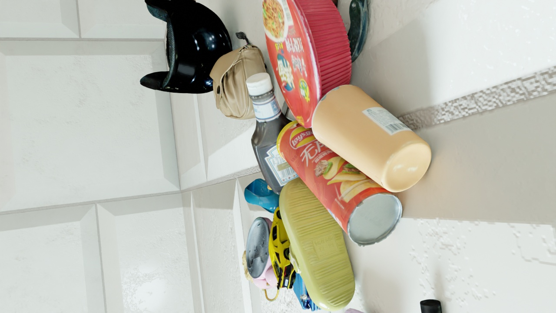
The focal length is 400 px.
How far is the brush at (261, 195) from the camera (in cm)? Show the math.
Edges: (244, 190), (278, 205)
Physical span across the line of sight: about 7.4 cm
Span in the image = sqrt((278 - 244)^2 + (205 - 190)^2) = 37 px
Depth = focal length * physical span / span in the image = 400 * 7.4 / 37 = 80.0 cm
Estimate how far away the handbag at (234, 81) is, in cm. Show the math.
Edges: (244, 45), (244, 119)
Physical span across the line of sight: about 15.7 cm
Span in the image = 119 - 45 = 74 px
Depth = focal length * physical span / span in the image = 400 * 15.7 / 74 = 84.9 cm
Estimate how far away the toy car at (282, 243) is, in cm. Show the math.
Edges: (275, 209), (291, 288)
Physical span across the line of sight: about 13.5 cm
Span in the image = sqrt((291 - 275)^2 + (288 - 209)^2) = 81 px
Depth = focal length * physical span / span in the image = 400 * 13.5 / 81 = 66.7 cm
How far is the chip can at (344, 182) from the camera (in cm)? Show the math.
Edges: (277, 139), (393, 230)
Physical span across the line of sight: about 19.3 cm
Span in the image = sqrt((393 - 277)^2 + (230 - 139)^2) = 147 px
Depth = focal length * physical span / span in the image = 400 * 19.3 / 147 = 52.5 cm
